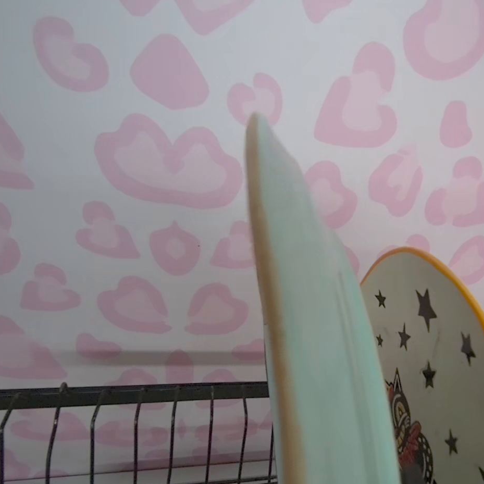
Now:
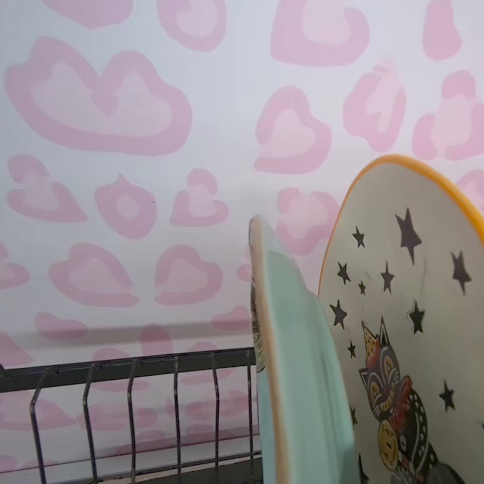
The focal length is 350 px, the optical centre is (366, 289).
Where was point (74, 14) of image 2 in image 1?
[161, 99]
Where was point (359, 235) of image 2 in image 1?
[381, 297]
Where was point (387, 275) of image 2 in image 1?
[404, 335]
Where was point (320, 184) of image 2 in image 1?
[344, 240]
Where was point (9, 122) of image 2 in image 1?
[92, 175]
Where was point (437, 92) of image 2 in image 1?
[450, 172]
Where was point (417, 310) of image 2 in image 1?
[429, 369]
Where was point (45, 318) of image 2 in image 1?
[86, 338]
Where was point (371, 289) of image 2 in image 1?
[388, 343]
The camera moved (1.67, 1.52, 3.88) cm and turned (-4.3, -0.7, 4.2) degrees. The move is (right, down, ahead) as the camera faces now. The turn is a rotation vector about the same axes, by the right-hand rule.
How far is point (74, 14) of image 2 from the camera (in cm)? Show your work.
In image 1: (161, 99)
Lens distortion: small, but non-square pixels can throw off triangulation
Estimated depth ≈ 20.5 cm
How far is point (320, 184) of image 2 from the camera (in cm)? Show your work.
In image 1: (344, 240)
Lens distortion: small, but non-square pixels can throw off triangulation
Estimated depth ≈ 30.3 cm
